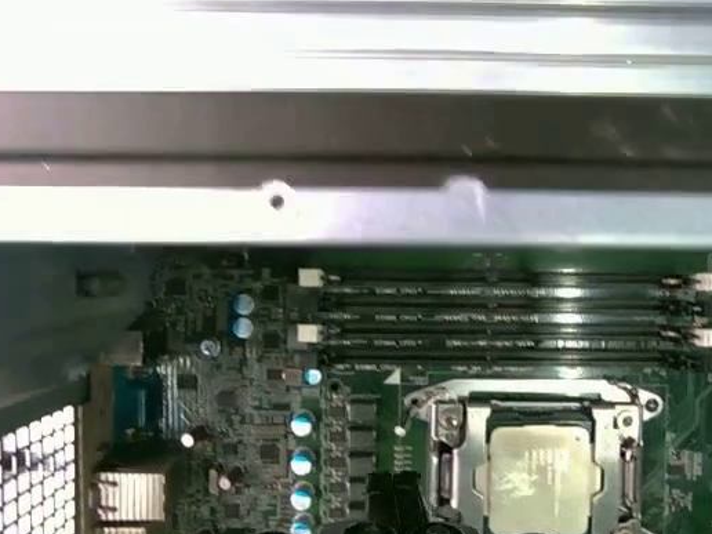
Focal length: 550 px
> depth of the point at x=175, y=391
[A] 1701 mm
[B] 856 mm
[C] 217 mm
[D] 431 mm
C
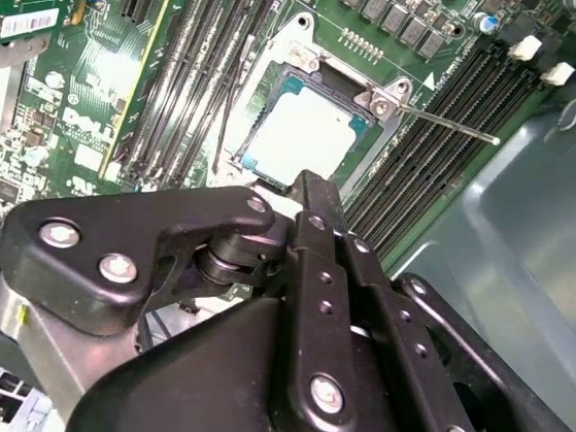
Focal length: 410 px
> depth of the point at x=274, y=96
[A] 198 mm
[B] 139 mm
A
